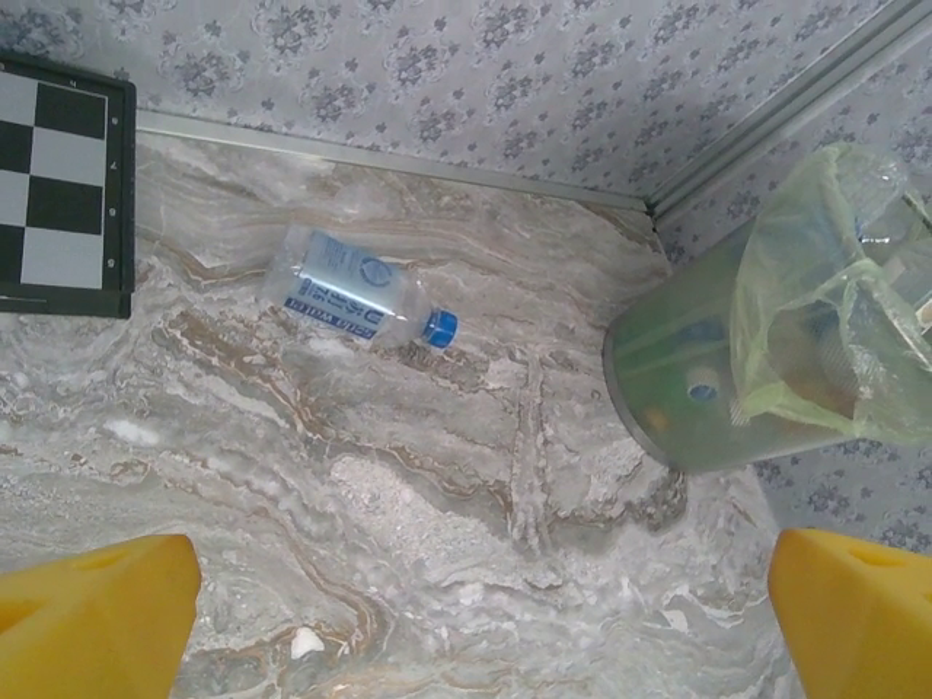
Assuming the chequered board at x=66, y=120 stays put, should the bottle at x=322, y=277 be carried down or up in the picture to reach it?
Up
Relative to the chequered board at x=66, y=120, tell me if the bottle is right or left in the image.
Right
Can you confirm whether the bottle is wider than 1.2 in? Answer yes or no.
Yes
